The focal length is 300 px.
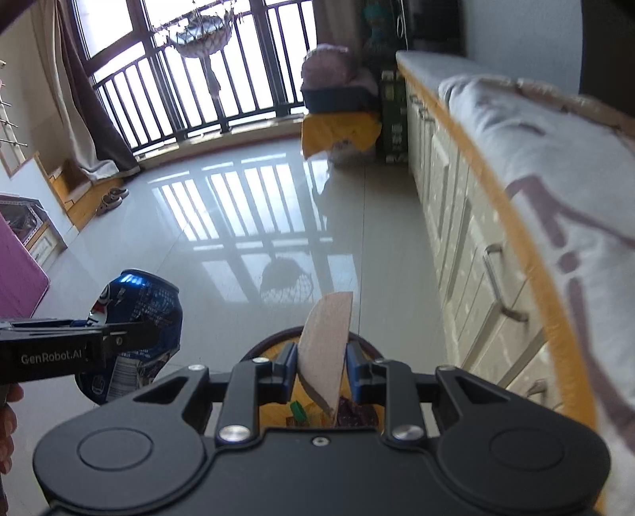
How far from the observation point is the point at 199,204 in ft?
4.352

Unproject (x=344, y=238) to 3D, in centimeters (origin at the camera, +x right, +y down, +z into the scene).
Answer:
(6.6, -12.3, 96.7)

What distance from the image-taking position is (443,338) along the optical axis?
66.0cm

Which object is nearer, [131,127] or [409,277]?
[409,277]

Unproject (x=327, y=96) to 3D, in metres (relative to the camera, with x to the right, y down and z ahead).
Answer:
(0.014, -0.734, 1.052)

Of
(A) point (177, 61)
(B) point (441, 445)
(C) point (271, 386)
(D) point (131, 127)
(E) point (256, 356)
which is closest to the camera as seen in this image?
(B) point (441, 445)

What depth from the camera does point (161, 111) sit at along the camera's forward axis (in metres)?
1.688

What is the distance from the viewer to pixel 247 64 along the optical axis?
4.753 ft

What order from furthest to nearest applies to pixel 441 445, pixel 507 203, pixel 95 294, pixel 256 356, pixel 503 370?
pixel 95 294 > pixel 256 356 > pixel 503 370 > pixel 507 203 > pixel 441 445

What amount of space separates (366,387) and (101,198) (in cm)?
233.1

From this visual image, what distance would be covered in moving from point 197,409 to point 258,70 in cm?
196.8

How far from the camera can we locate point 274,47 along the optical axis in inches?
53.50

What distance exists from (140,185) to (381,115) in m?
1.699

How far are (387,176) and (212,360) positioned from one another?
988mm

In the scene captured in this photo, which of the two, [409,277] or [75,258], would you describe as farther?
[75,258]

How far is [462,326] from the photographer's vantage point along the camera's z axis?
445 mm

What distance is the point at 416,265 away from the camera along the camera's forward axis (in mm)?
835

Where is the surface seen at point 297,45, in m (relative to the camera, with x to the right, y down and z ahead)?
(-0.155, -1.355, 1.340)

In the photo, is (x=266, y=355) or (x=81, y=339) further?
(x=266, y=355)

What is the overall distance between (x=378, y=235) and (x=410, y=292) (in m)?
0.255

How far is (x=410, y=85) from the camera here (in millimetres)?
723

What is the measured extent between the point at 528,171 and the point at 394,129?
44.48 inches

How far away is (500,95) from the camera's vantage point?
0.257 meters
